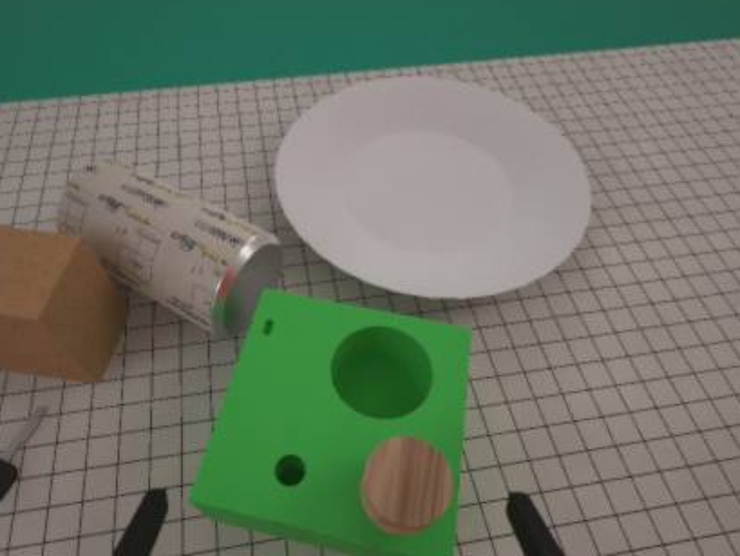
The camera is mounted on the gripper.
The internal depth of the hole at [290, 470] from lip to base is 2.3cm.
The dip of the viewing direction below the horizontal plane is 53 degrees.
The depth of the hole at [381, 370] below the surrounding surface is 3.6cm.
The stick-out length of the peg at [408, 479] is 2.4cm.
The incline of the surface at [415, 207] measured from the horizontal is 0 degrees.
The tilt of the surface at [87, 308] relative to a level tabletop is 90 degrees.
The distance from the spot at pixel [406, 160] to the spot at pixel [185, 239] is 20.1cm.
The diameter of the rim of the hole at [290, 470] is 1.3cm.
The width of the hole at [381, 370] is 4.9cm.
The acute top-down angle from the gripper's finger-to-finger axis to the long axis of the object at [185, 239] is 30 degrees.
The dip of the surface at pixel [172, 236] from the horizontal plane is 18 degrees.
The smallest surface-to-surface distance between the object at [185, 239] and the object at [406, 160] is 2.3cm.
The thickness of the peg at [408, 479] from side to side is 3.3cm.
